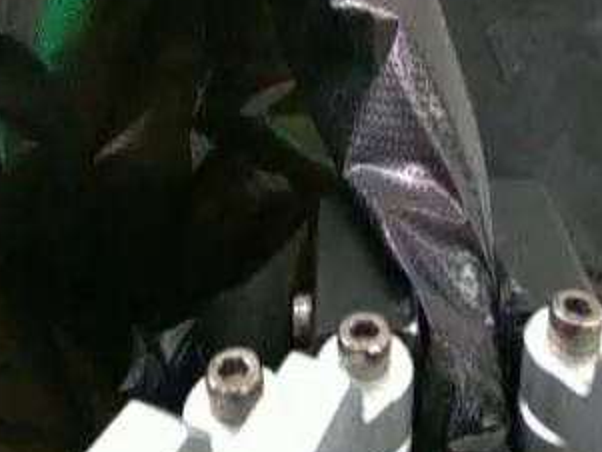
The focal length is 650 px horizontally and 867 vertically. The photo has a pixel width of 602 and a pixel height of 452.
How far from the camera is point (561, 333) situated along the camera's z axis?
0.089 m

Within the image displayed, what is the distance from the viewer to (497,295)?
0.100 m

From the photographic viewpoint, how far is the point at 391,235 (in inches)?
4.03

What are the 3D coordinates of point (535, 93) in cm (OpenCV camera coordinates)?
(11.3, -4.8, 30.5)

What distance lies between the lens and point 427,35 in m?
0.109

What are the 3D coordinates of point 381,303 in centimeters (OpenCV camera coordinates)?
(1.2, 0.9, 9.9)

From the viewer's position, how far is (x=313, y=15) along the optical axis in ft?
0.366

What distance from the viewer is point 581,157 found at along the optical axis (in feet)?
1.024

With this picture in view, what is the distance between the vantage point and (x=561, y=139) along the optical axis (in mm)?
311

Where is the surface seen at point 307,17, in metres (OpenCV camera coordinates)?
(0.001, -0.028, 0.114)

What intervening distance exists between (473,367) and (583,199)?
0.828 ft

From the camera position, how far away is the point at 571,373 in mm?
86

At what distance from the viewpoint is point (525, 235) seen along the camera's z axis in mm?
109
